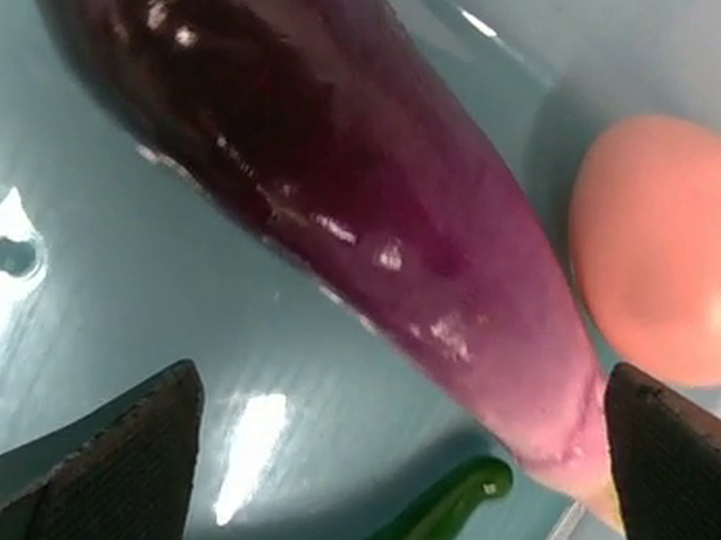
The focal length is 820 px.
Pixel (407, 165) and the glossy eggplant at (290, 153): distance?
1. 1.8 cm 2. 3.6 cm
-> 1
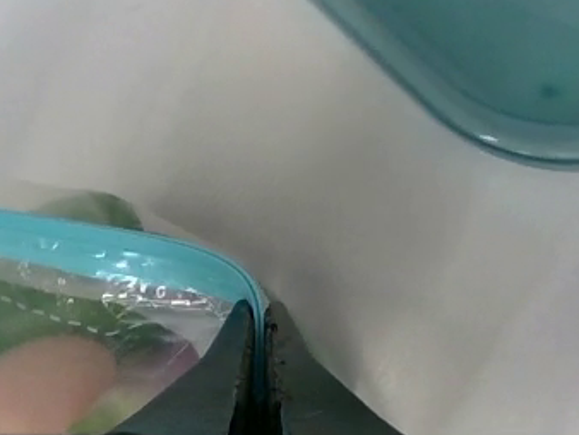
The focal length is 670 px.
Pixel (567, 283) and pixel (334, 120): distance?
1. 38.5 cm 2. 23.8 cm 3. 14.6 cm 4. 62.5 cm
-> 3
